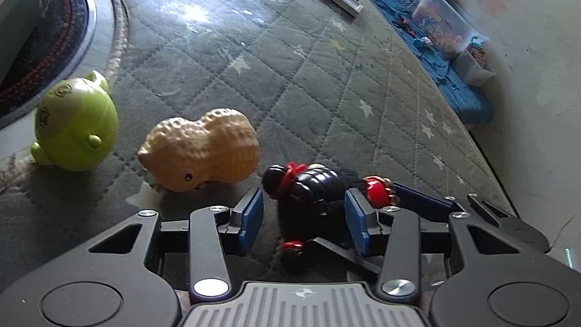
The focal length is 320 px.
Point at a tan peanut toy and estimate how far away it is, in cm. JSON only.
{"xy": [201, 149], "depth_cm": 16.6}
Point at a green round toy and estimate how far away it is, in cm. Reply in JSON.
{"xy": [74, 121], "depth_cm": 12.2}
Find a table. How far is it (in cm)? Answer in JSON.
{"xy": [259, 55], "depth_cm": 30.7}
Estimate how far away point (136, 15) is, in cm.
25.2
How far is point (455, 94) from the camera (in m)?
1.45
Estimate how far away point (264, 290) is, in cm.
6.1
